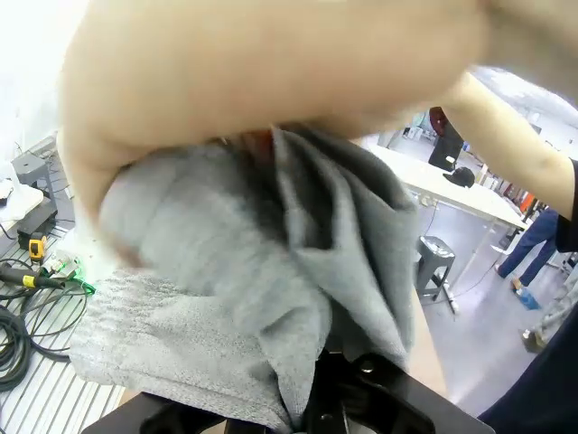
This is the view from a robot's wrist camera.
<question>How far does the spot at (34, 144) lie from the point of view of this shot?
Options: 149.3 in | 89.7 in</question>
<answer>89.7 in</answer>
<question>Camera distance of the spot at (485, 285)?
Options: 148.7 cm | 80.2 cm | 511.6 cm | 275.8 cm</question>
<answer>275.8 cm</answer>
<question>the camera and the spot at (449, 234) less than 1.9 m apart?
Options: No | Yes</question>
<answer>No</answer>
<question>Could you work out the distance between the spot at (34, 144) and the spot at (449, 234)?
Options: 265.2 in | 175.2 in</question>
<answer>175.2 in</answer>
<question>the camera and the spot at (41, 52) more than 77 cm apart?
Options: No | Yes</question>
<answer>Yes</answer>
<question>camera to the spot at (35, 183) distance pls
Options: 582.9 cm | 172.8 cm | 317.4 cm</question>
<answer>172.8 cm</answer>
